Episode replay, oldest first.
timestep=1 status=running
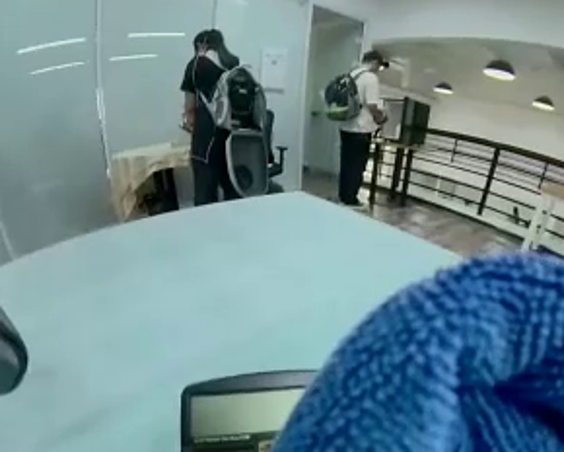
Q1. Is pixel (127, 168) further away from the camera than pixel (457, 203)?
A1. No.

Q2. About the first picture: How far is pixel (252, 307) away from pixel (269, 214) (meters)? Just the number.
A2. 0.30

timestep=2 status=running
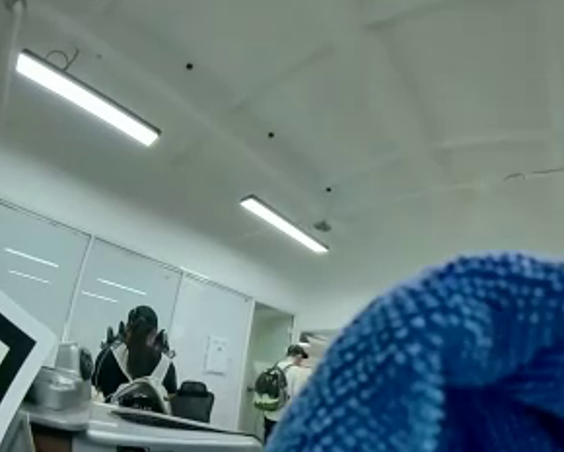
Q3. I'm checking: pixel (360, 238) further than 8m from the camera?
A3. No.

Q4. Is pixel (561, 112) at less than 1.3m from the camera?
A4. No.

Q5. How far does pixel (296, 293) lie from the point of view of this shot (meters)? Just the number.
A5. 4.67

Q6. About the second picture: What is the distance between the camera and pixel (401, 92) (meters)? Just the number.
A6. 2.49

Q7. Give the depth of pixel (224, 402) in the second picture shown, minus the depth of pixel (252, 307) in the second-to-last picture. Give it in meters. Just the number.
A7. 3.01

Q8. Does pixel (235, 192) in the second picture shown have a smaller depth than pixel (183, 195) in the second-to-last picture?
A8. No.

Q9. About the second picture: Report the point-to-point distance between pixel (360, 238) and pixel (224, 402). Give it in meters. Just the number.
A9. 3.02

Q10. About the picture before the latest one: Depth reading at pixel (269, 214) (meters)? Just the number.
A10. 0.59

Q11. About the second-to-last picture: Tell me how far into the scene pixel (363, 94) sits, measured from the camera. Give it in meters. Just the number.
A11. 2.65

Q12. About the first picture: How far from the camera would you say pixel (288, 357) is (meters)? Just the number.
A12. 0.23

